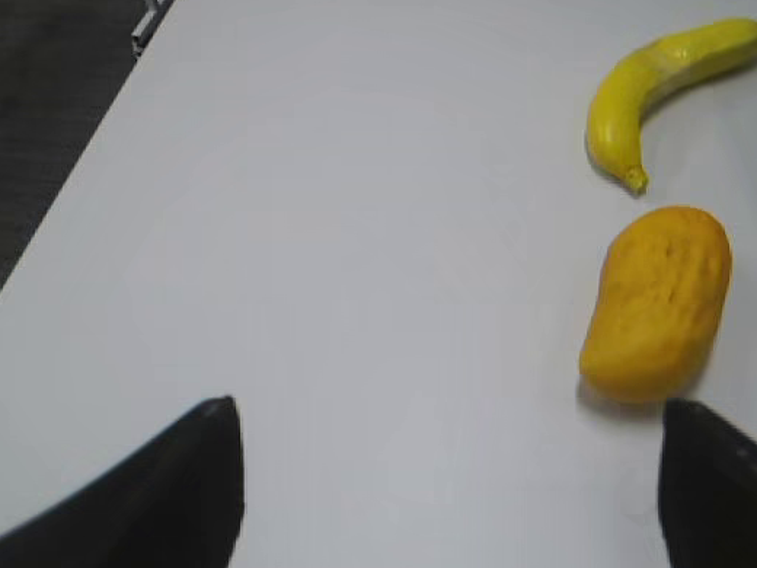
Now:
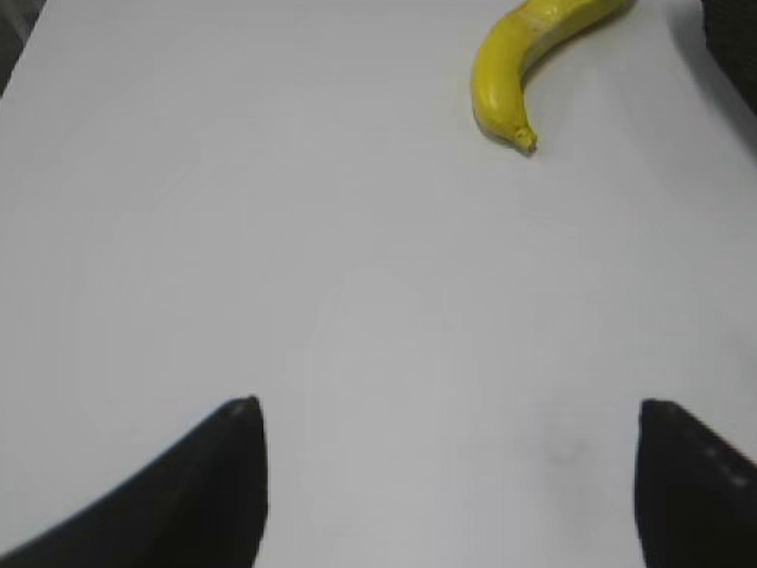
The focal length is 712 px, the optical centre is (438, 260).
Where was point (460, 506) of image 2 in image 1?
[522, 538]
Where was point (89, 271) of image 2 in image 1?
[198, 244]
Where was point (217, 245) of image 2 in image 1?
[319, 238]
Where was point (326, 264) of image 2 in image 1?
[420, 273]
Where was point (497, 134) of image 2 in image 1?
[607, 171]
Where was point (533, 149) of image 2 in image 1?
[642, 191]
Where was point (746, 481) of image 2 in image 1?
on the gripper
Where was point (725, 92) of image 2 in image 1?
out of view
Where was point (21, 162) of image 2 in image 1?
[149, 130]
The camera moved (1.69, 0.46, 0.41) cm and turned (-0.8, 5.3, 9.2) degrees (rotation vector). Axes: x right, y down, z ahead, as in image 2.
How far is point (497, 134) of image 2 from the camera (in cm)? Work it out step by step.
Same point in image 1: (607, 171)
Lens distortion: small
Without the rotation = (607, 171) rotated by (0.8, -5.3, -9.2) degrees = (522, 142)
Parallax in x = 522 - 497 = 25 px
Pixels from centre = 522 - 438 = 84 px
Depth = (focal length * move right - pixels from centre * move ahead) / parallax = (712 * 1.69 - 84 * 0.41) / 25 = (1203.28 - 34.44) / 25 = 1168.84 / 25 = 46.8 cm
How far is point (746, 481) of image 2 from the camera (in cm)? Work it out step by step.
Same point in image 1: it moves with the camera, so can't triangulate
Depth: about 9.0 cm
